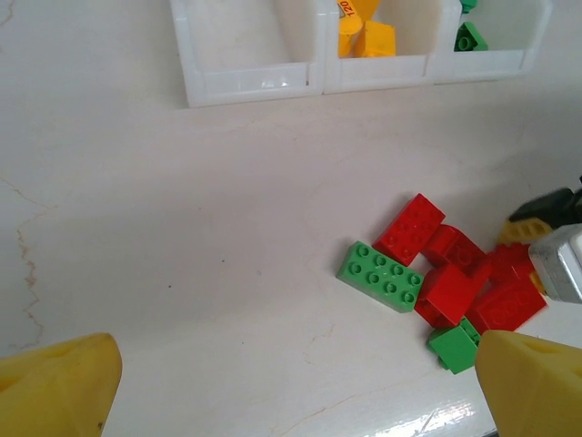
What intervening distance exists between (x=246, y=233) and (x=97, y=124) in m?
0.160

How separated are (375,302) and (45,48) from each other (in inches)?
14.46

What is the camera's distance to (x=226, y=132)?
1.064 ft

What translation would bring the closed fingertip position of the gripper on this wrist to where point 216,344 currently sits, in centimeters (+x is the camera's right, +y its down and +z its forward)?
(-5.7, 5.9, 17.1)

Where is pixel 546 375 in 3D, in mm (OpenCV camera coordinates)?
(50, 31, 69)

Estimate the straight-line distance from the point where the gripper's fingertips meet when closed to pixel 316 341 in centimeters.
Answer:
19.6

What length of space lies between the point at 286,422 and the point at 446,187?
0.830ft

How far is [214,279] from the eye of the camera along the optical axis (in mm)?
280

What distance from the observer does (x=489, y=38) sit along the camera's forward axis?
41.3 centimetres

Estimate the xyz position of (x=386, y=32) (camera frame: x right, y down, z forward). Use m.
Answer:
(0.094, -0.185, 0.354)

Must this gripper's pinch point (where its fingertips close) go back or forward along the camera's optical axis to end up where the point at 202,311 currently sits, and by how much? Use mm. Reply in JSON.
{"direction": "forward", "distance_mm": 177}

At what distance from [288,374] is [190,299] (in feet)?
0.306

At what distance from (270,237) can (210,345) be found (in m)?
0.096

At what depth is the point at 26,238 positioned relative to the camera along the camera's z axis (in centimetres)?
26.5

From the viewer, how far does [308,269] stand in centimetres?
29.6

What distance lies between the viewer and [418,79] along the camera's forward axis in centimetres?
34.8

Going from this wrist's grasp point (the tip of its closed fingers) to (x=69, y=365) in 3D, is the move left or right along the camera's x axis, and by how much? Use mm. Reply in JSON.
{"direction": "left", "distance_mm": 49}

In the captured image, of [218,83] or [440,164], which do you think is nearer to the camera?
[218,83]

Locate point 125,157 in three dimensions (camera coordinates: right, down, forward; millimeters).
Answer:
(-139, -51, 300)

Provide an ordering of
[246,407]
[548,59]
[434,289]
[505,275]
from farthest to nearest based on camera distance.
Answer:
[548,59] > [505,275] > [434,289] > [246,407]

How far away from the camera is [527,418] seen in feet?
0.246

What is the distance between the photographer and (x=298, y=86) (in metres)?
0.314

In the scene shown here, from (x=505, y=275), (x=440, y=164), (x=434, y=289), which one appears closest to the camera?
(x=434, y=289)

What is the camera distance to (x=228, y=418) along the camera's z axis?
0.251 metres

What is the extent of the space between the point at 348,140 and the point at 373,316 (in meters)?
0.164

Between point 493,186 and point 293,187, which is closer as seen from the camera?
point 293,187

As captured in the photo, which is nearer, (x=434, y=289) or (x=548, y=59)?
(x=434, y=289)
